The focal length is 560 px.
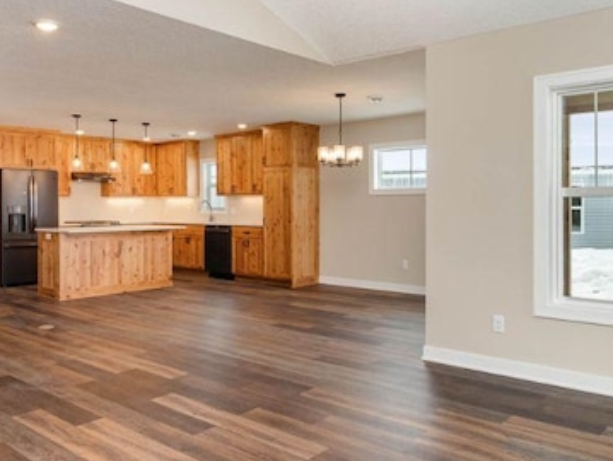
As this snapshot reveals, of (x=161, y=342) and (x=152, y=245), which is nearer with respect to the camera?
(x=161, y=342)

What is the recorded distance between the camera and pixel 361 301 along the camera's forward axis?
296 inches

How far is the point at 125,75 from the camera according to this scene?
5.24m

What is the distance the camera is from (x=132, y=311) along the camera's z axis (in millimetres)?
6480

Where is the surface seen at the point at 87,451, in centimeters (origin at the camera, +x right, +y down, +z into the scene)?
(-114, 115, 280)

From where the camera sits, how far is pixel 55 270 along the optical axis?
7.31 meters

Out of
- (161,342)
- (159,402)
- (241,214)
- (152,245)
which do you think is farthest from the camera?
(241,214)

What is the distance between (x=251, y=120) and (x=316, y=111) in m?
1.14

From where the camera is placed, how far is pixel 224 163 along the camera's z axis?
976 centimetres

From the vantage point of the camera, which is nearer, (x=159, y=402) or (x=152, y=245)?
(x=159, y=402)

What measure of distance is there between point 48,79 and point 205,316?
3.05m

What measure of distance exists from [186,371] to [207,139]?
714 centimetres

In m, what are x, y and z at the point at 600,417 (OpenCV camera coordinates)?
(1.73, 1.11, 3.59)

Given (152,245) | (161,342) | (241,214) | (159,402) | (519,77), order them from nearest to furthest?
(159,402)
(519,77)
(161,342)
(152,245)
(241,214)

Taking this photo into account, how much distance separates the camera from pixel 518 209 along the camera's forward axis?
425 cm

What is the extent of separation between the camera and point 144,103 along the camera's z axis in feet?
22.0

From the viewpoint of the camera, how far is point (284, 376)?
4181 mm

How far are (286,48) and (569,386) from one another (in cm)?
327

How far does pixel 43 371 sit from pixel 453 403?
117 inches

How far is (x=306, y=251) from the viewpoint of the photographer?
29.2 ft

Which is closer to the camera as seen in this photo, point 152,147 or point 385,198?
point 385,198

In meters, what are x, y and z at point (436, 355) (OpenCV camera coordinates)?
(1.02, 1.00, 4.64)

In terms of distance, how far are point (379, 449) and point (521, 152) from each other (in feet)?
7.91
